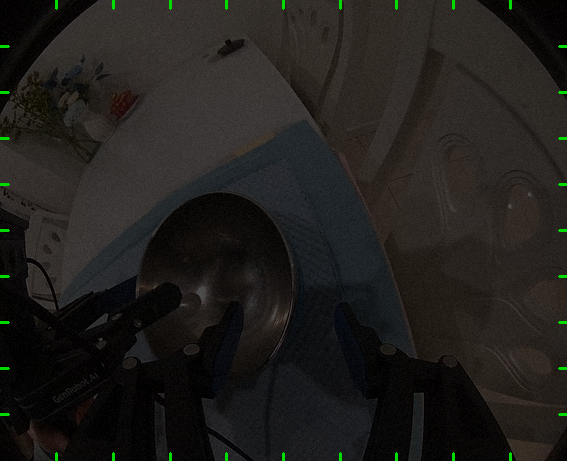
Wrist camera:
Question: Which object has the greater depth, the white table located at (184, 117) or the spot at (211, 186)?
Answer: the white table located at (184, 117)

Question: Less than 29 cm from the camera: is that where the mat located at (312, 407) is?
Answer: yes

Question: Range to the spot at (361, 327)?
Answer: 9.0 cm

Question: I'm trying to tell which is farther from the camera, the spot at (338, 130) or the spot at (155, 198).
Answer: the spot at (338, 130)

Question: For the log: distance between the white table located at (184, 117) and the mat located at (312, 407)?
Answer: 44.3 cm

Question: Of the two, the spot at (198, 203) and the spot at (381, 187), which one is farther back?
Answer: the spot at (381, 187)

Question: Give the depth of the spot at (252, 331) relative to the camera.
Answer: 14.6 cm

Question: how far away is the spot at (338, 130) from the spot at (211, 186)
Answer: 26.0 cm

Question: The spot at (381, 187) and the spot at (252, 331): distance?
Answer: 20.5 cm

